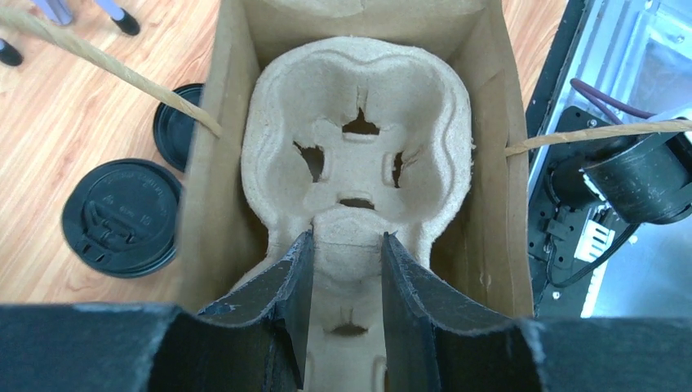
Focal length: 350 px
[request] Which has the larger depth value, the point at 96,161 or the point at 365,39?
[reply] point at 96,161
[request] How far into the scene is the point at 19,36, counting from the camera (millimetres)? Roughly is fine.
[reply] 379
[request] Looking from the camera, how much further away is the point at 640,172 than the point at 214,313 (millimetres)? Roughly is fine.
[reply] 228
